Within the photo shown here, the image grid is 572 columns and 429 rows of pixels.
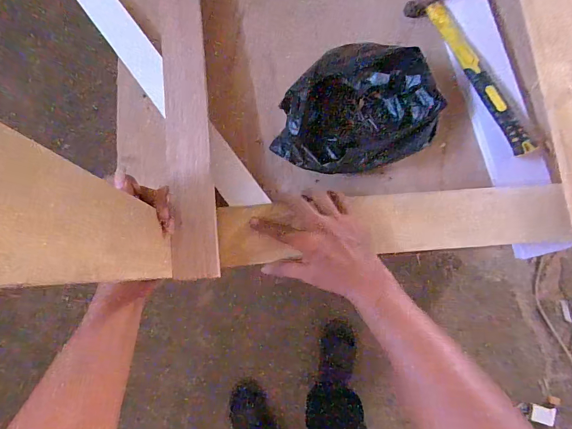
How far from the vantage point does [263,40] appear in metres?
0.559

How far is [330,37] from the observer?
0.584 m

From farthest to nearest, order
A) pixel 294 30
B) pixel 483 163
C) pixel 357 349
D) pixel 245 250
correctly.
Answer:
pixel 294 30 → pixel 483 163 → pixel 245 250 → pixel 357 349

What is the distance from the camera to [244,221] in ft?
1.529

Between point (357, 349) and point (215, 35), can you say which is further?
point (215, 35)

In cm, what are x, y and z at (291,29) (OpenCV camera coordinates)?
(0.8, -30.2, 58.0)

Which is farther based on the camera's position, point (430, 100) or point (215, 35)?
point (215, 35)

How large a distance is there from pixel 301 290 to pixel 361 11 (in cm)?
47.0

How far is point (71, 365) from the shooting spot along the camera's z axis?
32.5cm

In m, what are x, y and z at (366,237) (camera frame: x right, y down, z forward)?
(0.103, 0.030, 0.457)

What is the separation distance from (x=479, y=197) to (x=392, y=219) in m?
0.130

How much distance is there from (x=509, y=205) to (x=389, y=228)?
0.172m

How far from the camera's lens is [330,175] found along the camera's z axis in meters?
0.496

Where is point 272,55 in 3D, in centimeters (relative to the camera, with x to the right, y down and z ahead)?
(-2.2, -25.2, 56.3)

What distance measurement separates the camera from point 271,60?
561 millimetres

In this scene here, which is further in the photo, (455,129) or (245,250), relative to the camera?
(455,129)

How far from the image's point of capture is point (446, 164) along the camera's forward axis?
20.40 inches

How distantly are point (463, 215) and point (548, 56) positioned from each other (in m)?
0.252

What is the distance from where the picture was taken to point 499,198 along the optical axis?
0.497 meters

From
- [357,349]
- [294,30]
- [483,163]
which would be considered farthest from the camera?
[294,30]

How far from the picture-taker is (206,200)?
1.502ft

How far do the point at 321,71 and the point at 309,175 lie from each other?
0.457 ft

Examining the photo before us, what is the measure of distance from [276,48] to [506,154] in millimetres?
376
